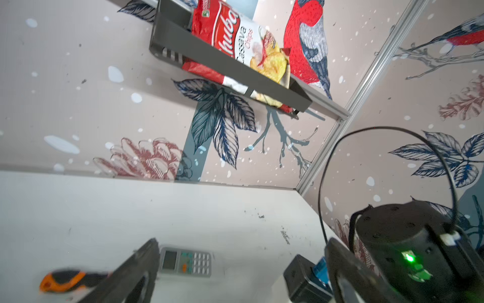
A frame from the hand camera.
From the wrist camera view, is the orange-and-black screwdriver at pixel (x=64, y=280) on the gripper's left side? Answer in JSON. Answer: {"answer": true}
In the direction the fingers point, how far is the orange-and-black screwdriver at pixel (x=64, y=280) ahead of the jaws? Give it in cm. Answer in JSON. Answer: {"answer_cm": 7.7}
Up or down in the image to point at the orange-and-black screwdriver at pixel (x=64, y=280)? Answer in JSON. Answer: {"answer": "down"}
